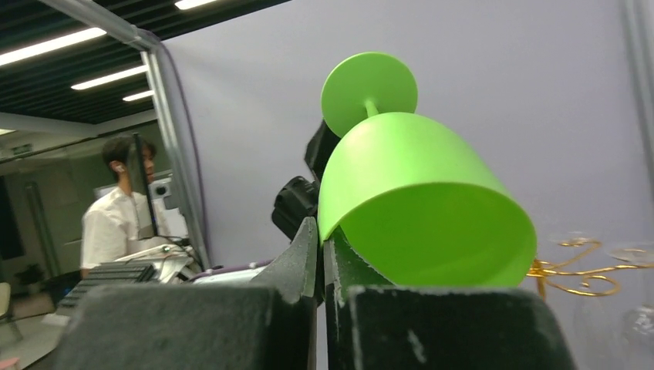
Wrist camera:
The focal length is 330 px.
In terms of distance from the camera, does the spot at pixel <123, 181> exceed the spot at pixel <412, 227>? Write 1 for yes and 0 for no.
1

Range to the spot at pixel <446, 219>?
0.164 metres

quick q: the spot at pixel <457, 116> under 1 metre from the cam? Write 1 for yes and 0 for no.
1

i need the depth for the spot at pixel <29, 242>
4.564 metres

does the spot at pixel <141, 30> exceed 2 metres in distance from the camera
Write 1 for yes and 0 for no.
0

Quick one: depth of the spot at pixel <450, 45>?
0.724 metres

